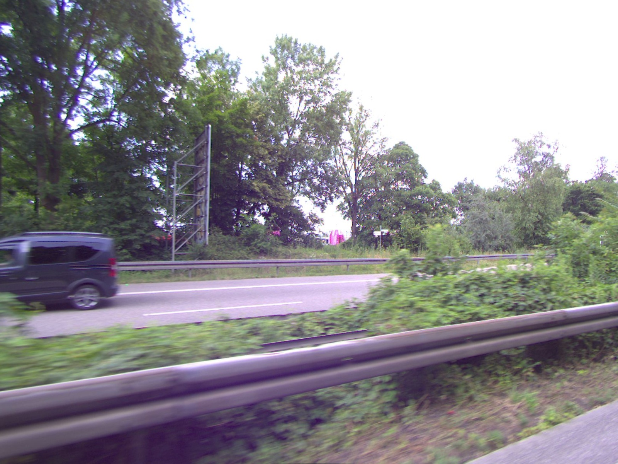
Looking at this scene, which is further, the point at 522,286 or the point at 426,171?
the point at 426,171

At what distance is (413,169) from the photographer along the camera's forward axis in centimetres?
4505

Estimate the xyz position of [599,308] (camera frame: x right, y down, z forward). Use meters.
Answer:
(3.48, 0.88, 4.49)

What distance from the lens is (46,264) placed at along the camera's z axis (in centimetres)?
881

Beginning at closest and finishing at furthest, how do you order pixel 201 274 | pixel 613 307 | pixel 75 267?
pixel 613 307, pixel 75 267, pixel 201 274

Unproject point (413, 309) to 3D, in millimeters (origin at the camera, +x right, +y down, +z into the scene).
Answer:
(986, 705, 3576)

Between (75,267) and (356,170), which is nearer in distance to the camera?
(75,267)

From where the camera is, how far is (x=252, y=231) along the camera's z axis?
20.9 meters

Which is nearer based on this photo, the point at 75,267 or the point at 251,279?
the point at 75,267

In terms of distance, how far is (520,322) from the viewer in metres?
3.64

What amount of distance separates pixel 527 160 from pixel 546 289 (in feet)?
122

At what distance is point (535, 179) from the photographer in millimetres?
36445

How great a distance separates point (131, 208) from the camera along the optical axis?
58.3 ft

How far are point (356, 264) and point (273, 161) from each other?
881cm

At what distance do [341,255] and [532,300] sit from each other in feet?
50.2

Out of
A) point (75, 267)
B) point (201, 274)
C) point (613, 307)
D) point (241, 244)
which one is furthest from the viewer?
point (241, 244)

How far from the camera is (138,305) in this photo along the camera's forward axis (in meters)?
9.66

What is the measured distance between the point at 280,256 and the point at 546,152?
32419 mm

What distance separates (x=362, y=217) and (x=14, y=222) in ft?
120

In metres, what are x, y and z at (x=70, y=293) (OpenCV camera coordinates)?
(-5.60, 1.39, 9.06)

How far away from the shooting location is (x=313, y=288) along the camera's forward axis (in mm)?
12998

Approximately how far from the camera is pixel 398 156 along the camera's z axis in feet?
154

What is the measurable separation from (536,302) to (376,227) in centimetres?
3794
